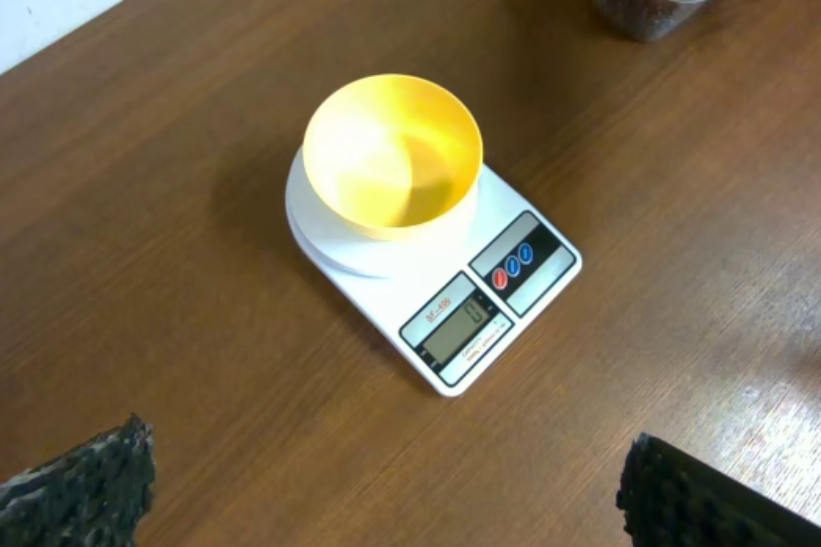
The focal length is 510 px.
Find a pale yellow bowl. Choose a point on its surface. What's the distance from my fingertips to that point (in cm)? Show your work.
Where the fingertips would meet: at (390, 459), depth ~ 9.5 cm
Pale yellow bowl: at (392, 138), depth ~ 39.0 cm
Forward = object depth - fingertip depth = 39.0 - 9.5 = 29.5 cm
Right of the fingertips ~ -0.1 cm
Down from the fingertips ~ -14.2 cm
Total distance = sqrt(forward**2 + right**2 + down**2) = sqrt(29.5**2 + (-0.1)**2 + (-14.2)**2) = 32.7 cm
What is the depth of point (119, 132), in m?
0.44
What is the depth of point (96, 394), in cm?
36.8
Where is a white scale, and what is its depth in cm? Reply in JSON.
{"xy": [452, 293], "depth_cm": 37.4}
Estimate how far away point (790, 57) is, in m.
0.48
